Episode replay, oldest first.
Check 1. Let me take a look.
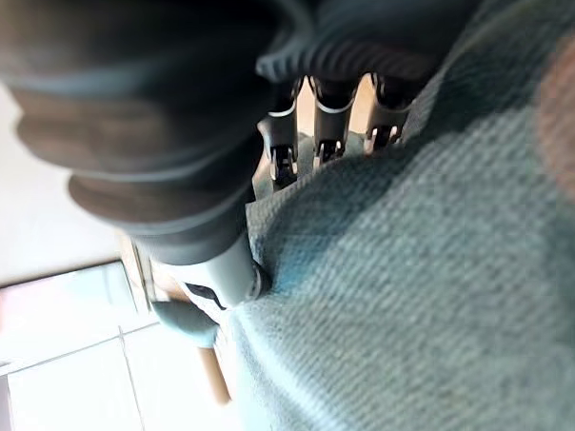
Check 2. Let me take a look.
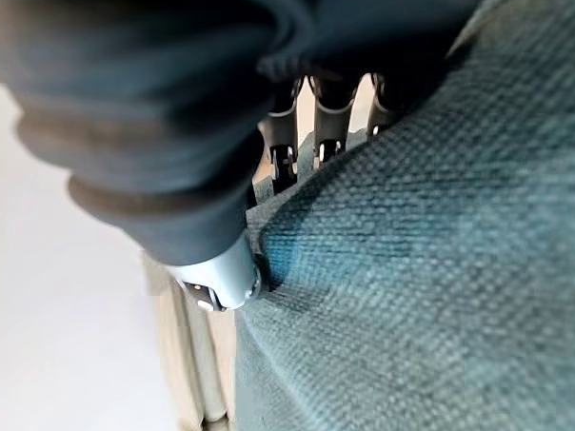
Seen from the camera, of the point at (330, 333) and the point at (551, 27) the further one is the point at (330, 333).
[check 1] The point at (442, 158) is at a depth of 69 millimetres.
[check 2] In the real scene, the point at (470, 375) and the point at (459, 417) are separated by 9 millimetres, point to point.
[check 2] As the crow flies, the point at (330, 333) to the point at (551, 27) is 80 millimetres.
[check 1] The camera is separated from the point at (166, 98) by 47 millimetres.
